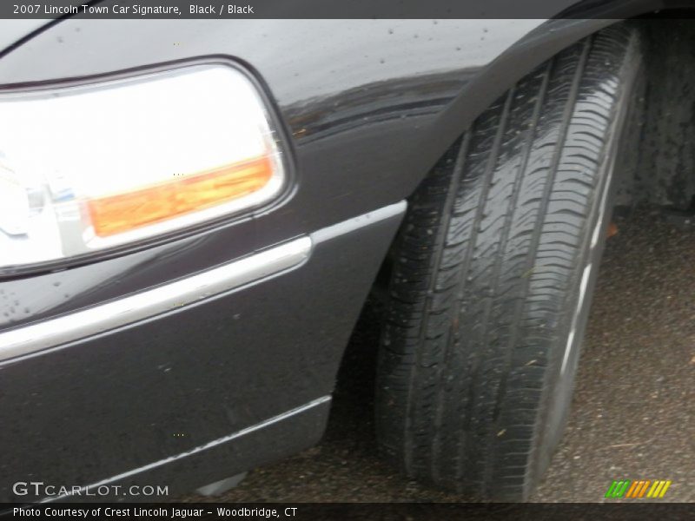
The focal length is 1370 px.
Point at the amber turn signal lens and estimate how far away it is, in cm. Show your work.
Pixel: (177, 196)
Opposite edges: (92, 220), (271, 170)
Size in pixels = sqrt((271 - 92)^2 + (220 - 170)^2) = 186 px
Real size ≈ 19.6 cm
Depth = focal length * real size / size in pixels = 1370 * 19.6 / 186 = 144.4 cm
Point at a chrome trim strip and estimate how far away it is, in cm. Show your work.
Pixel: (201, 447)
Opposite edges: (39, 502), (328, 400)
Size in pixels = sqrt((328 - 39)^2 + (502 - 400)^2) = 306 px
Real size ≈ 36.6 cm
Depth = focal length * real size / size in pixels = 1370 * 36.6 / 306 = 163.9 cm
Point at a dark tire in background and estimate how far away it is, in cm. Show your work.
Pixel: (505, 275)
Opposite edges: (439, 484), (585, 39)
Size in pixels = sqrt((585 - 439)^2 + (484 - 39)^2) = 468 px
Real size ≈ 58.0 cm
Depth = focal length * real size / size in pixels = 1370 * 58.0 / 468 = 169.8 cm
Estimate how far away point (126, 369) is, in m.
1.48
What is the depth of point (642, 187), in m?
2.19
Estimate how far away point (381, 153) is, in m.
1.52
